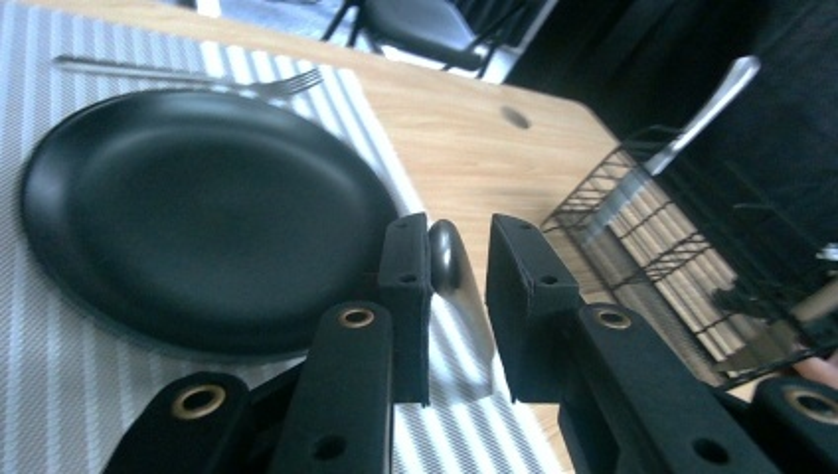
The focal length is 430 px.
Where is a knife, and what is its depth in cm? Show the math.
Position in the image: (744, 70)
Opposite edges: (583, 238), (755, 58)
Size in the image = sqrt((755 - 583)**2 + (238 - 58)**2) = 249 px
Physical size ~ 22.1 cm
Distance from the camera = focal length * physical size / size in the image = 430 * 22.1 / 249 = 38.2 cm
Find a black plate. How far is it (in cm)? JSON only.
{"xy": [208, 212], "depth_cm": 27.1}
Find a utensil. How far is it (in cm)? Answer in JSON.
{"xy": [283, 87], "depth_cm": 39.4}
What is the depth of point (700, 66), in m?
1.34
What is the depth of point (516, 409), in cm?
29.0
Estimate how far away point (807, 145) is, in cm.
113.8
